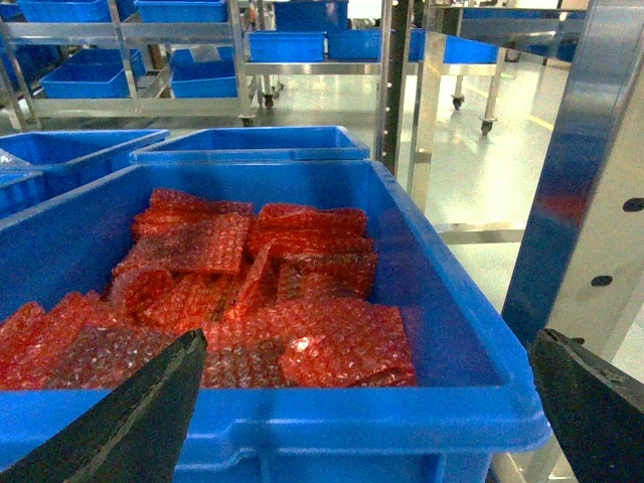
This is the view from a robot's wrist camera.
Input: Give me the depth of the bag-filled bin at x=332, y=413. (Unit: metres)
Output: around 0.138 metres
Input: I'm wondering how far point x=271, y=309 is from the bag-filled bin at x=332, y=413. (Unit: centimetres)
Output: around 19.1 centimetres
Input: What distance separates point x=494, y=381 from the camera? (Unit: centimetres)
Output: around 16.0 centimetres
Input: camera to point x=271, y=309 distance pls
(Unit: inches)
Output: around 12.7 inches
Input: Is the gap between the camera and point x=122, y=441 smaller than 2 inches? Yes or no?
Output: no
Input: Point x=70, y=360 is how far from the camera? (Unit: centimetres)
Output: around 25.4 centimetres
